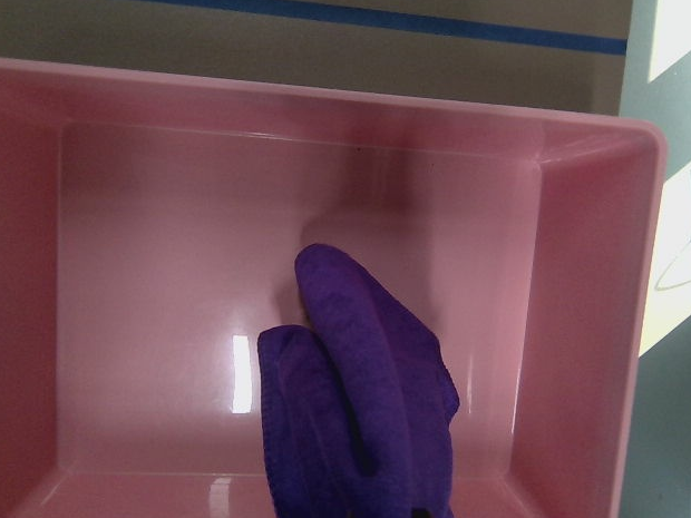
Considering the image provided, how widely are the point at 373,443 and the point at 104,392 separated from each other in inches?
8.23

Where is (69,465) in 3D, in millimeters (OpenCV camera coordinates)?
(-177, 132, 329)

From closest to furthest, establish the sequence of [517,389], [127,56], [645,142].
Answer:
1. [645,142]
2. [127,56]
3. [517,389]

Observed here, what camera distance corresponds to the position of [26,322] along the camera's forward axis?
0.286 meters

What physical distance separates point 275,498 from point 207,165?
7.61 inches

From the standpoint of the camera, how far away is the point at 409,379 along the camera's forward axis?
0.763ft

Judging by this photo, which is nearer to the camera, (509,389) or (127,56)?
(127,56)

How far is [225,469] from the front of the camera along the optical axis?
339mm

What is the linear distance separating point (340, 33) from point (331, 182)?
9.1cm

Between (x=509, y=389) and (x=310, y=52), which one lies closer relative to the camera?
(x=310, y=52)

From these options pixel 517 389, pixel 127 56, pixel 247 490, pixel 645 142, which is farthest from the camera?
pixel 517 389

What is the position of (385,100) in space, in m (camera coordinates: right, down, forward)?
(0.017, -0.069, 0.224)

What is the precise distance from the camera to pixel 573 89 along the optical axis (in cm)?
33.6

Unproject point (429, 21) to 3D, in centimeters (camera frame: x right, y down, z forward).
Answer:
(5.3, -14.9, 32.3)

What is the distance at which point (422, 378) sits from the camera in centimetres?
23.8

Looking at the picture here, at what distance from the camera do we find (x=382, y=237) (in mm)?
332

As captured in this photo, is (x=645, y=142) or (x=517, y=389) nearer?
(x=645, y=142)

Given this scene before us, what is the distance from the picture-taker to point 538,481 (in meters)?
0.326

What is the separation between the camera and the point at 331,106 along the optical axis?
23.5cm

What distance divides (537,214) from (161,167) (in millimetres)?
242

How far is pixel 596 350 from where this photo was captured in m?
0.279

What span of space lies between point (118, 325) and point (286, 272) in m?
0.110

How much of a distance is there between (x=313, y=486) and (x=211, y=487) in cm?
14.7
